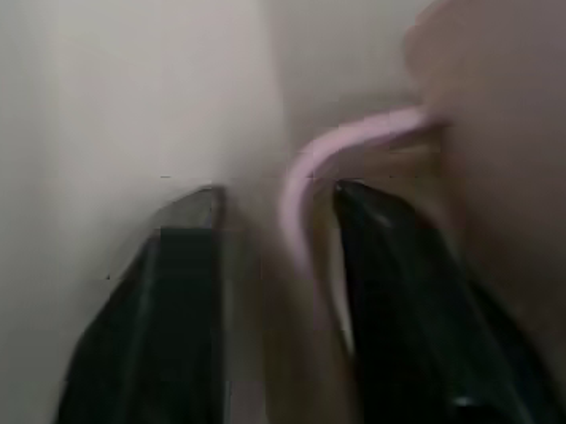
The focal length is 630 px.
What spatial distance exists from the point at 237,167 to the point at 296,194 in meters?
0.024

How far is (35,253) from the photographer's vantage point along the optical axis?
0.096 m

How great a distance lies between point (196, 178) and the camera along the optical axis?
0.107 meters

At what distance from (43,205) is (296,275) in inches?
1.66

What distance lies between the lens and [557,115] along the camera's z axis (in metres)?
0.072

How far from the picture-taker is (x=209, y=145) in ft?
0.358

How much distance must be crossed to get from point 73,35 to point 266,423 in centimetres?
7.2

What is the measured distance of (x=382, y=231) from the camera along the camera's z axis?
75 mm

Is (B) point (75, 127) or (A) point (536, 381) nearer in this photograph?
(A) point (536, 381)

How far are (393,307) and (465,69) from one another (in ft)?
0.110

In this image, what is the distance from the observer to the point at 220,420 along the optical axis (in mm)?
73

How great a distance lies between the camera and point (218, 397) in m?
0.073

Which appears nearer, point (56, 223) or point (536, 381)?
point (536, 381)

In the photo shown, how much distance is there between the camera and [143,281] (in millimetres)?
70

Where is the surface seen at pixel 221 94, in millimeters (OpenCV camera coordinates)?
(-11, -21, 113)

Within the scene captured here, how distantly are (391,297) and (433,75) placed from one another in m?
0.035

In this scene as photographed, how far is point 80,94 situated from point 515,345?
0.256 feet

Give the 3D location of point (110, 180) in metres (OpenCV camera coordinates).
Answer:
(-0.029, -0.005, 0.103)

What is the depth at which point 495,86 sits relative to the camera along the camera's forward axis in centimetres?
7.8

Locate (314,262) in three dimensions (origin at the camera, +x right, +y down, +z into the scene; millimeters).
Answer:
(4, 7, 90)
